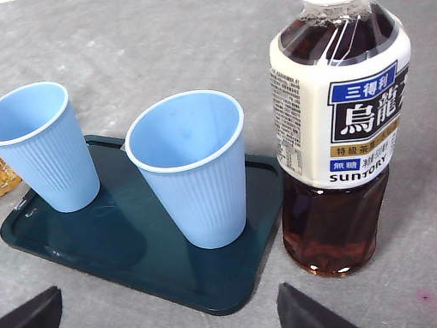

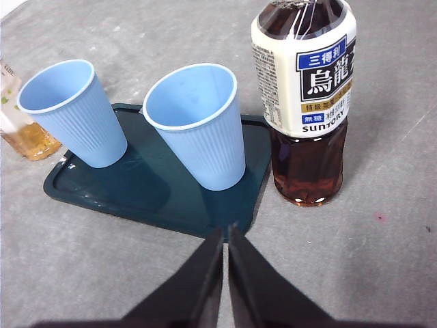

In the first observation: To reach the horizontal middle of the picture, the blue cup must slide right.
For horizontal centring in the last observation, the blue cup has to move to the right.
